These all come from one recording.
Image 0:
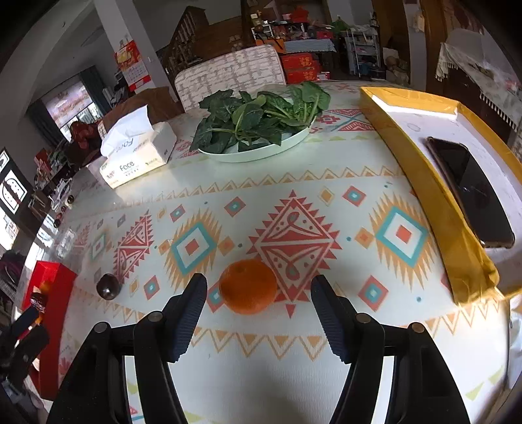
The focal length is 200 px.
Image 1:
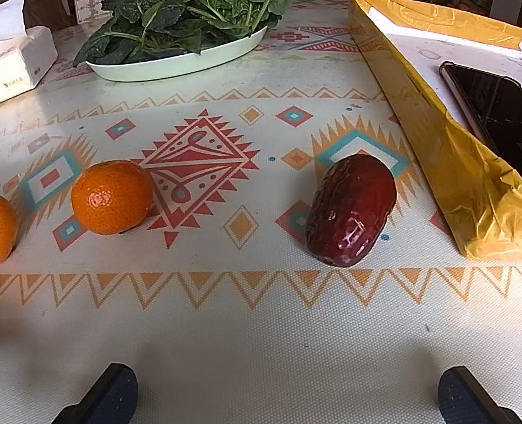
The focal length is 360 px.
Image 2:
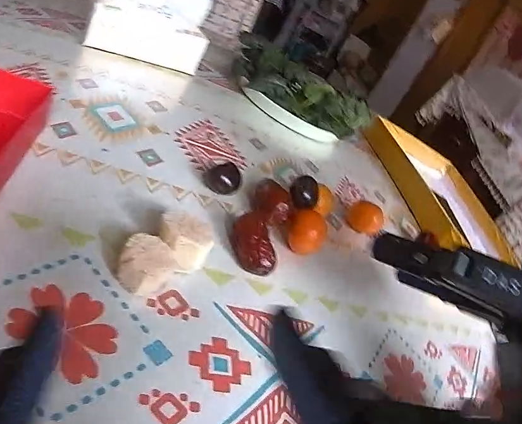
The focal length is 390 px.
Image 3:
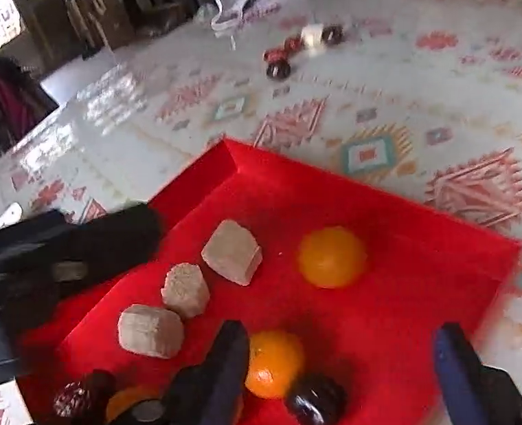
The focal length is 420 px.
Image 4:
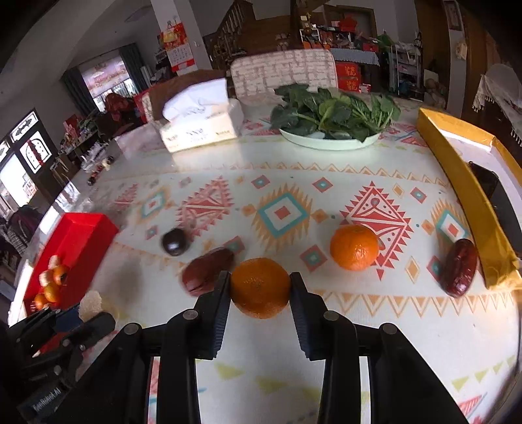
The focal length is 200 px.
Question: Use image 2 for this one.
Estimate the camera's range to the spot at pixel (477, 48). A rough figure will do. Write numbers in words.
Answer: Two thousand four hundred eighty-three millimetres.

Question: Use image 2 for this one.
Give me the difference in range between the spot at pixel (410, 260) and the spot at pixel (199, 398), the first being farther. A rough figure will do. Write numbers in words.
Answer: Forty-four millimetres.

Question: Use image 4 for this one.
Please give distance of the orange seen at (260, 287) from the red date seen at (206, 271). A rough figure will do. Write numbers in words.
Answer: Fifty-three millimetres.

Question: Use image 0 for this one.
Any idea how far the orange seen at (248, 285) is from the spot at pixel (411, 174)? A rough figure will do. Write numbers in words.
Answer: One hundred seventy-five millimetres.

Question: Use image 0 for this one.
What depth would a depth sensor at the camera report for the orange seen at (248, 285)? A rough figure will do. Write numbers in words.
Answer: One hundred ten millimetres.

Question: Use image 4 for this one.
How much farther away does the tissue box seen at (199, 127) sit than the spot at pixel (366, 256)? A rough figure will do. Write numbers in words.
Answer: One hundred seventy-seven millimetres.

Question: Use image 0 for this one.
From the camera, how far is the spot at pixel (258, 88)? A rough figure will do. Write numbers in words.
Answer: Five hundred ninety-one millimetres.

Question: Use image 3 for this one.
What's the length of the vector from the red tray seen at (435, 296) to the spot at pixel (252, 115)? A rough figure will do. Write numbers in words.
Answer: Two hundred sixty-six millimetres.

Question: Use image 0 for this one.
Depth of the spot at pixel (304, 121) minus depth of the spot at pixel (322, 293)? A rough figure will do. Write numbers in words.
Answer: One hundred seven millimetres.

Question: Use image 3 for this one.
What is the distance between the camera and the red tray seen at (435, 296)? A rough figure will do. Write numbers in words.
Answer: Two hundred three millimetres.

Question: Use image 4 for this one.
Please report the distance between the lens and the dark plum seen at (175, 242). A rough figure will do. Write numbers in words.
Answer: One hundred seventy-one millimetres.

